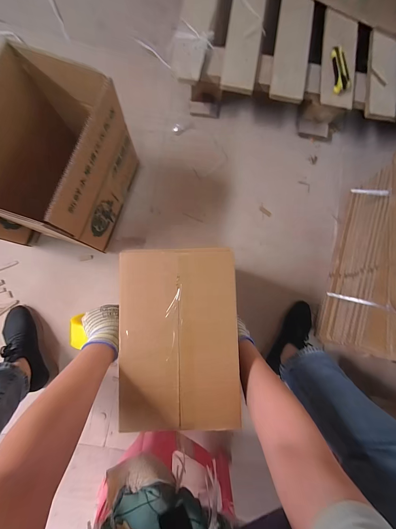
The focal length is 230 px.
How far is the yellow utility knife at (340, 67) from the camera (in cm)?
65.6
